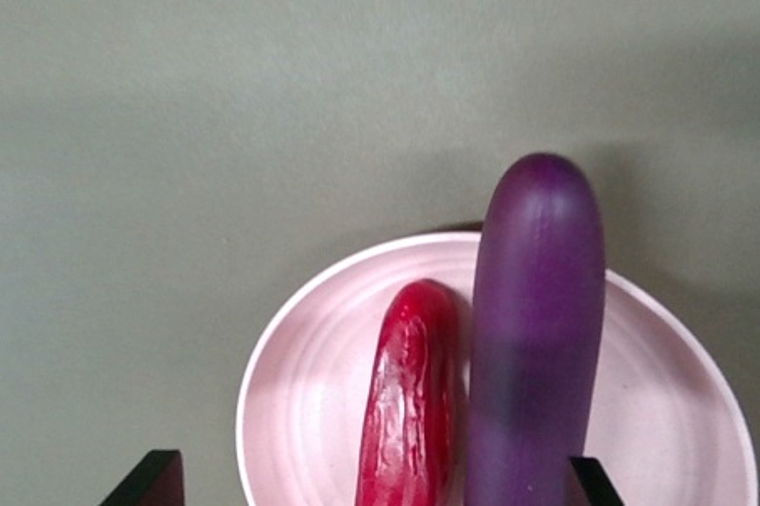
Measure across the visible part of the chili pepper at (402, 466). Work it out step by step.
Real span ≈ 3.4 cm
Edges: (359, 457), (448, 476)
Apparent span = √((448 - 359)² + (476 - 457)²) = 91 px
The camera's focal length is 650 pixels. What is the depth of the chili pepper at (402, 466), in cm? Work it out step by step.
Depth = focal length × real span / apparent span = 650 × 3.4 / 91 = 24.3 cm
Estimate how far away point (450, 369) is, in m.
0.24
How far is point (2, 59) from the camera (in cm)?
28.2
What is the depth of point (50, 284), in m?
0.31
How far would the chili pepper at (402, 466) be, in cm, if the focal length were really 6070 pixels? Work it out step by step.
Depth = focal length × real span / apparent span = 6070 × 3.4 / 91 = 226.8 cm
